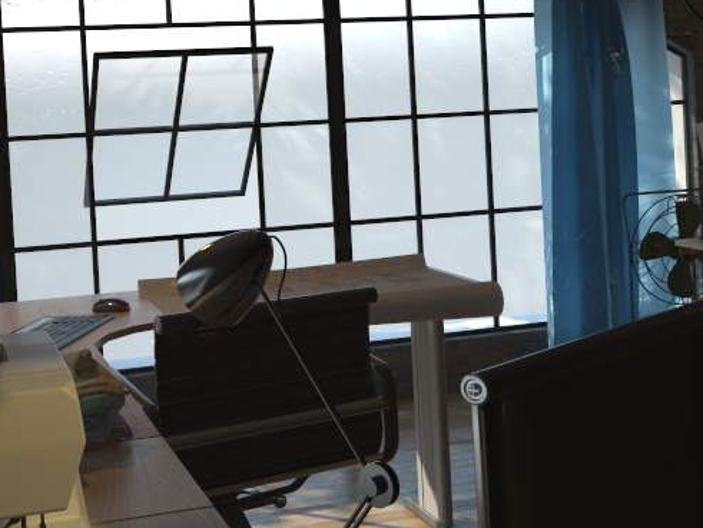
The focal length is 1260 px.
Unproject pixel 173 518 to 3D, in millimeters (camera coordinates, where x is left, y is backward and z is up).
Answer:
(221, -1614, -315)

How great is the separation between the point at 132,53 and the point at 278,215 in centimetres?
1225

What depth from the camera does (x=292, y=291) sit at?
3.45 m

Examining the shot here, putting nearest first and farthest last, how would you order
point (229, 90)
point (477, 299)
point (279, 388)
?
point (279, 388)
point (477, 299)
point (229, 90)

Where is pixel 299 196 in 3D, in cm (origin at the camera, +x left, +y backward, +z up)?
(69, -1684, 90)

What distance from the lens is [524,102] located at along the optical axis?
52.9 ft

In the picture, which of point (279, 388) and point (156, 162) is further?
point (156, 162)

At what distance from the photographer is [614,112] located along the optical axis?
5.27 meters

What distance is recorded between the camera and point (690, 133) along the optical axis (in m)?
5.72

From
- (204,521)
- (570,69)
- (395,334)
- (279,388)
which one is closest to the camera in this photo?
(204,521)

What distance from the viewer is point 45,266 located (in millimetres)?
17513

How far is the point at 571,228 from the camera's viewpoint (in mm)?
5356

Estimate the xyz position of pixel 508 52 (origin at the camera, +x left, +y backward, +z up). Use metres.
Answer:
(-2.09, -16.59, 2.81)

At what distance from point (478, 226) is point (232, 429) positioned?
1281cm

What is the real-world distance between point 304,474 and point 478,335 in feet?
9.63

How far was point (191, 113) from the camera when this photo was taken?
17607 millimetres

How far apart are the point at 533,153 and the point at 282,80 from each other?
3.98m

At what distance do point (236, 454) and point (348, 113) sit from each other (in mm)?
14761

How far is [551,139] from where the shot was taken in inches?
208

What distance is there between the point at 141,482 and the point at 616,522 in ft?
2.49

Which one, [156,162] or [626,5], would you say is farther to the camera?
[156,162]

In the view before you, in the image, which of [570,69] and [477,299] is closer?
[477,299]

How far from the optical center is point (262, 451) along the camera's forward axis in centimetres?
255
